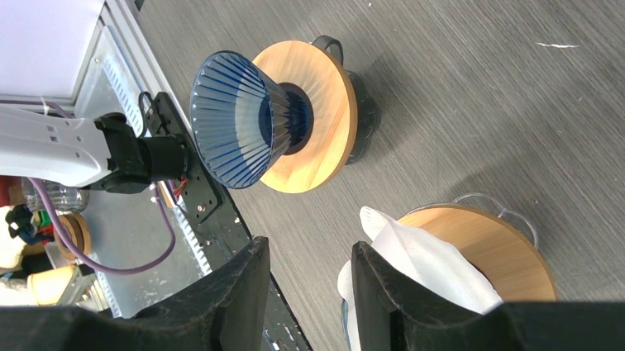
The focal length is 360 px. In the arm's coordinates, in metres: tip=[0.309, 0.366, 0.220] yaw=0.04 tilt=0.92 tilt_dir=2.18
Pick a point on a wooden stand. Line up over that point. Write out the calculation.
Wooden stand: at (493, 245)
Where the gripper would land: (446, 195)
Error right in the picture ≈ 0.053 m
Error up in the picture ≈ -0.016 m
Picture right, in the arm's axes = (cos(yaw), sin(yaw)) = (cos(0.04), sin(0.04)) = (0.999, 0.040)
Picture up, in the arm's axes = (-sin(yaw), cos(yaw)) = (-0.040, 0.999)
Move = error right · picture right + error up · picture up = 0.053 · (0.999, 0.040) + (-0.016) · (-0.040, 0.999) = (0.054, -0.014) m
Goal = tip + move = (0.309, 0.366) + (0.054, -0.014) = (0.363, 0.352) m
Length of the move = √(0.054² + (-0.014)²) = 0.056 m
Already lined up (within 0.02 m)? 0.056 ≥ 0.02, so no
